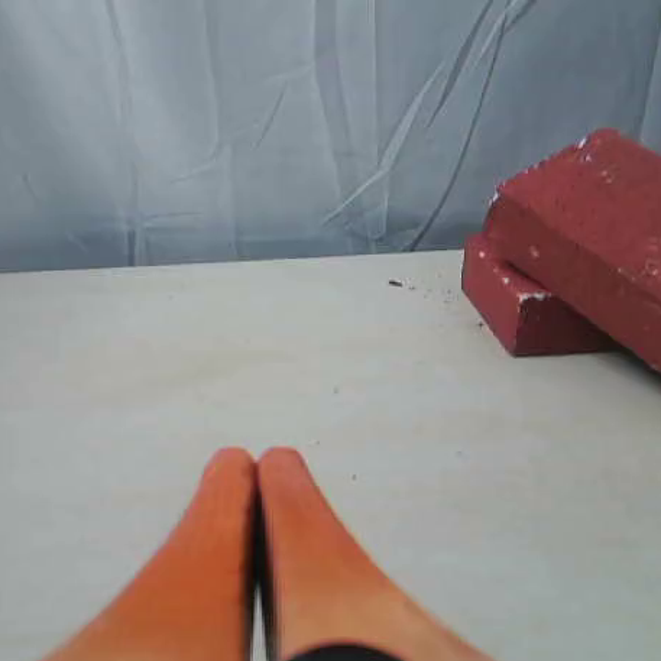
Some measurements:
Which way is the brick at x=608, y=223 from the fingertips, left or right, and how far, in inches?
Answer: right by 9.3
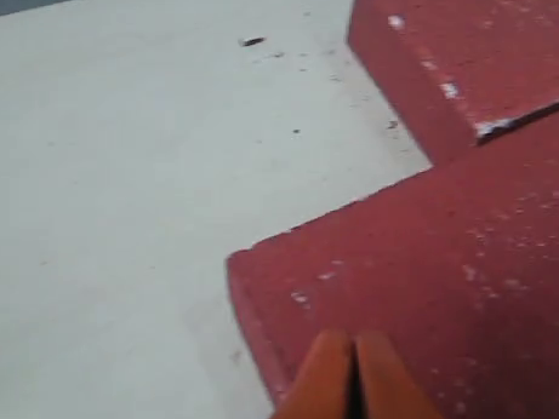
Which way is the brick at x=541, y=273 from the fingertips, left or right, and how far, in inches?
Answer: right by 3.0
